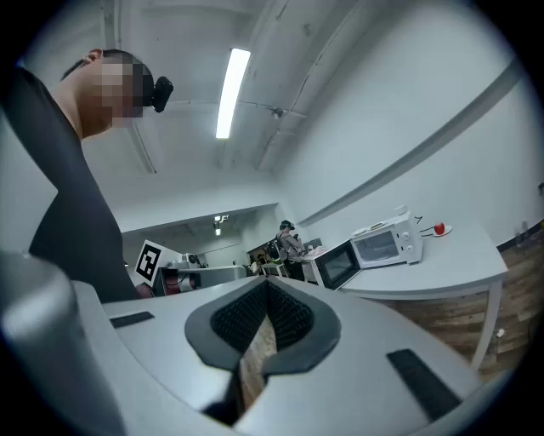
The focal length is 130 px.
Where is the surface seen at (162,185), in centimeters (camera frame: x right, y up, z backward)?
(-229.4, 65.2, -221.2)

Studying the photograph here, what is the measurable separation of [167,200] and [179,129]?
1.372m

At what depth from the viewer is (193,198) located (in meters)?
2.410

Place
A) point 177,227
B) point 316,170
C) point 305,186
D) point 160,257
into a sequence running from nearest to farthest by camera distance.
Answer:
1. point 160,257
2. point 316,170
3. point 305,186
4. point 177,227

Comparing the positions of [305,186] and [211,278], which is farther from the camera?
[305,186]

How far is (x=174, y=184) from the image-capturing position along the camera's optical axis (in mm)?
2327

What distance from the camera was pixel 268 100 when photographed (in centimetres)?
163.2

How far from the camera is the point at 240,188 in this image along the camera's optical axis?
2.951 metres

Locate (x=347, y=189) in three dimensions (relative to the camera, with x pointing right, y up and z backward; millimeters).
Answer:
(1160, 403, -1766)

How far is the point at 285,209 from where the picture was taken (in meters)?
3.133

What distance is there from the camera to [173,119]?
59.21 inches

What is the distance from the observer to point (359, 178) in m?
1.557

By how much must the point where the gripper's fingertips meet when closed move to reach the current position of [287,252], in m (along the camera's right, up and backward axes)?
(0.301, -0.587, -2.085)

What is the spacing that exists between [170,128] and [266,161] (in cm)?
221.2

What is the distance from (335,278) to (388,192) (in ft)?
4.883

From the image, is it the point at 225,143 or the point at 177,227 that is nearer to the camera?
the point at 225,143

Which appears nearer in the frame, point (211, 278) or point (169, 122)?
point (211, 278)

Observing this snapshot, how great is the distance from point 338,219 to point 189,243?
507.9 cm

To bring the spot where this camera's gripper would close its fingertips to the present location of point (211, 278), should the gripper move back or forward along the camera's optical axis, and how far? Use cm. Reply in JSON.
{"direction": "forward", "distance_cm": 5.2}

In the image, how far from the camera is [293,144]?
8.266ft

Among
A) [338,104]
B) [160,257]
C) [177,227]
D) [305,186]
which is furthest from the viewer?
[177,227]

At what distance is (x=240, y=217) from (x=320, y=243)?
3409 mm

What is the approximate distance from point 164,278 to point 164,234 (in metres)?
5.531

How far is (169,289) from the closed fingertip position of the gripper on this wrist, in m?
0.166

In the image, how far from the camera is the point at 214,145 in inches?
93.34

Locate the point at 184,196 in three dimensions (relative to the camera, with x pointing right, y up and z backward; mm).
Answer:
(-1793, 406, -2342)

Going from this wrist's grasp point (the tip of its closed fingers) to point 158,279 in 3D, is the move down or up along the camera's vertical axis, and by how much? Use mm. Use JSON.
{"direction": "down", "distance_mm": 44}
